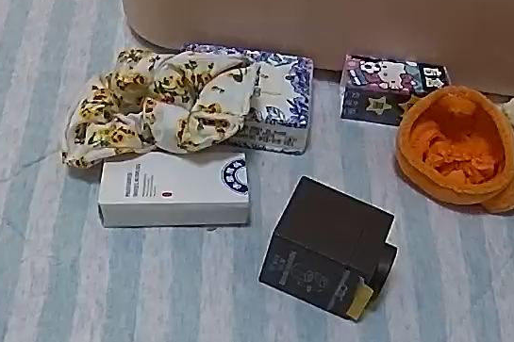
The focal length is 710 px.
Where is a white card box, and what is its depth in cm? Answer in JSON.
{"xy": [174, 189], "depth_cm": 27.8}
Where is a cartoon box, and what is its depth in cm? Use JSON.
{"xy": [390, 88], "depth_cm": 30.4}
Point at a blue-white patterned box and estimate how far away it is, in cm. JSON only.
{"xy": [283, 95], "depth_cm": 30.3}
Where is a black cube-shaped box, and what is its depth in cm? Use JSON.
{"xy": [324, 246], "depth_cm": 24.6}
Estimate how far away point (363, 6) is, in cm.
29.6
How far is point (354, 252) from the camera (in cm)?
24.5
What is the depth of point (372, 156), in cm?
30.9
